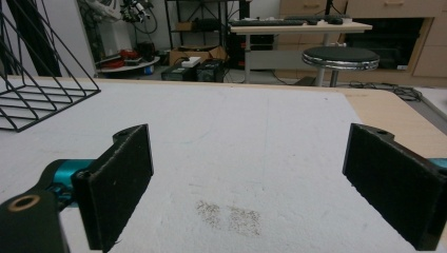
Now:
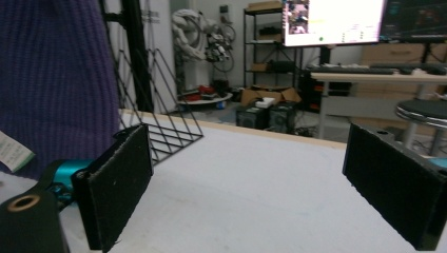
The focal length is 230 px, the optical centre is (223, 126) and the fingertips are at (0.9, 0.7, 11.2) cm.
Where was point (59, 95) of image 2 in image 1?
out of view
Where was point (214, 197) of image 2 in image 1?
[98, 142]
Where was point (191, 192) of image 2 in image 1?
[73, 142]
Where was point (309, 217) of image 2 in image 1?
[191, 144]
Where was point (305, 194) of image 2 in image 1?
[193, 126]
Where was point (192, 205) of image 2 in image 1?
[72, 153]
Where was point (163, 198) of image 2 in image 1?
[38, 153]
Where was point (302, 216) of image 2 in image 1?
[185, 144]
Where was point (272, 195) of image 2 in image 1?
[161, 132]
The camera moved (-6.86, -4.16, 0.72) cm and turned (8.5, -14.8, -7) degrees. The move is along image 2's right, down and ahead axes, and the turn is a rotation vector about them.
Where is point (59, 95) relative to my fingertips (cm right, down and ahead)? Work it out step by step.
Same point in image 1: out of view, so can't triangulate
Estimated depth: about 20.4 cm
Right of the camera: about -14.7 cm
Down from the camera: about -2.7 cm
From the fingertips = (right, down, depth) - fingertips = (-14.7, -2.7, 20.4) - (0.9, 0.7, 11.2) = (-15.6, -3.4, 9.2) cm
Between the fingers? no
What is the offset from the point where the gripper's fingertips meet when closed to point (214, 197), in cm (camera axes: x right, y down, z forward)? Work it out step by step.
Same point in image 1: (98, 142)
Lens distortion: small
Corrected for the turn = (98, 142) rotated by (-8.5, 14.8, 7) degrees = (163, 163)
Parallax in x = 163 - 214 = -51 px
Pixels from centre = 163 - 223 = -60 px
Depth = (focal length * move right - pixels from centre * move ahead) / parallax = (230 * (-6.86) - (-60) * 0.72) / (-51) = (-1577.8 - (-43.2)) / (-51) = -1534.6 / (-51) = 30.1 cm
Right of the camera = (x - centre x) * depth / focal length = (214 - 223) * 30.1 / 230 = -1.2 cm
Down from the camera = (y - centre y) * depth / focal length = (197 - 126) * 30.1 / 230 = 9.3 cm
From the fingertips = (right, down, depth) - fingertips = (-1.2, 9.3, 30.1) - (0.9, 0.7, 11.2) = (-2.1, 8.6, 18.9) cm
Between the fingers? no
